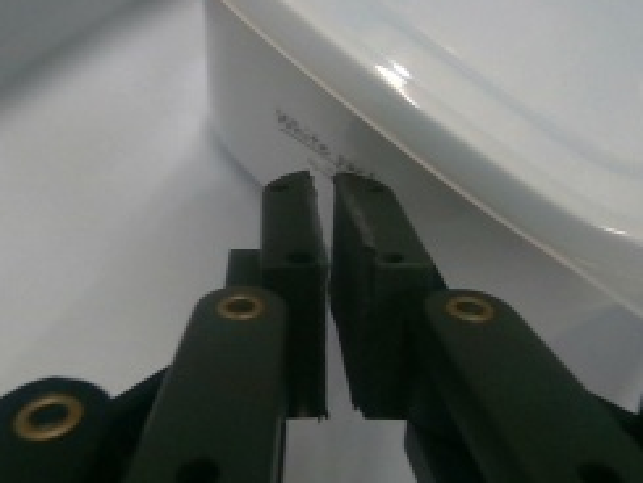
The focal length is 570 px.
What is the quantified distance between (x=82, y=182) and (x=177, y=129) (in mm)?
28

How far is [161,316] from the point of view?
126mm

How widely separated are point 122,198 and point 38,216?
0.065 ft

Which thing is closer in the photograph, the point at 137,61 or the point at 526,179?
the point at 526,179

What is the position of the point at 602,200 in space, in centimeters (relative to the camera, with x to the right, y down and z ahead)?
(3.9, -0.6, 8.1)

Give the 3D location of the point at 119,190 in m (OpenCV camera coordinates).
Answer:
(-0.050, -0.013, 0.137)

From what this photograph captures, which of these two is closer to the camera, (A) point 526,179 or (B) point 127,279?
(A) point 526,179

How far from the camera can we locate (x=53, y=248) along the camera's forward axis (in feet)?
0.418

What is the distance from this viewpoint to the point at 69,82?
5.81 inches

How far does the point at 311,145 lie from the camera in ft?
0.357

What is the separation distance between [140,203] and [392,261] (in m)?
0.078

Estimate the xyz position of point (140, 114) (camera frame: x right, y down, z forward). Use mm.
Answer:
(-48, -34, 148)

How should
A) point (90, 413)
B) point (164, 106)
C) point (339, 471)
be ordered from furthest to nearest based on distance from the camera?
1. point (164, 106)
2. point (339, 471)
3. point (90, 413)

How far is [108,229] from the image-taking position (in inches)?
5.20

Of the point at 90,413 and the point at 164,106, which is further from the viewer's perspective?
the point at 164,106

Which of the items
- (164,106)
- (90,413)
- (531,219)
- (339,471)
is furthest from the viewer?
(164,106)

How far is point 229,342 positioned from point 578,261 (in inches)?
1.96

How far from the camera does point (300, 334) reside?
0.265ft

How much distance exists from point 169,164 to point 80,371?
0.181 feet

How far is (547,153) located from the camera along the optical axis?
8.3 cm

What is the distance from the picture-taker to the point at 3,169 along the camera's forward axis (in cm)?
13.3

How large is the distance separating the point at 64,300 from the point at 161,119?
0.054m

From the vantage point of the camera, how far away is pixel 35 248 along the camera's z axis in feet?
0.416
